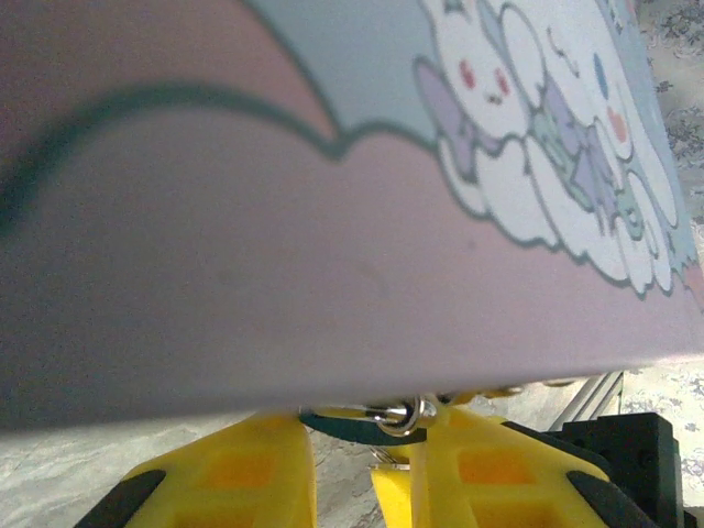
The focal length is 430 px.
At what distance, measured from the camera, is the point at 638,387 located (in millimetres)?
562

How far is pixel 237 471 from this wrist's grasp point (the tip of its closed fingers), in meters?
0.032

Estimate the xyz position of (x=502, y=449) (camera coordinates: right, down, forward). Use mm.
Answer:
(24, 30, 70)

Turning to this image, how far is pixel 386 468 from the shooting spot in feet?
0.438

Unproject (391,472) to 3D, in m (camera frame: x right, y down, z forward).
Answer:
(0.010, 0.064, 0.132)

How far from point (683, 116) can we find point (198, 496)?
580 mm

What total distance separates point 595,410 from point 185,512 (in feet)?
1.801

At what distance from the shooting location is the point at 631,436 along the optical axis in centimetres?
15.5

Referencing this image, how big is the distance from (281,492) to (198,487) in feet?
0.038

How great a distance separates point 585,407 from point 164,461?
0.502 m

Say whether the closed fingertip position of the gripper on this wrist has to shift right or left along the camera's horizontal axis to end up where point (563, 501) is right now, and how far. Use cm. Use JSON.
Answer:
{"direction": "right", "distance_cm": 2.6}

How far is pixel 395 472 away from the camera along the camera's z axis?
5.15 inches

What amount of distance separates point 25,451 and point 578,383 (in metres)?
0.455

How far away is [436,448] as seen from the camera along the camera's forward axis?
2.77 inches

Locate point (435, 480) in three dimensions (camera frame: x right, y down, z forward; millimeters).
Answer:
(12, 33, 65)

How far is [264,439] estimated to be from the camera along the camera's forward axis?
0.072 metres

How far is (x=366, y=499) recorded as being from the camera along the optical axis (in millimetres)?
210

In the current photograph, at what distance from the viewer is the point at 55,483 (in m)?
0.113

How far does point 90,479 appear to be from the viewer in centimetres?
11.9
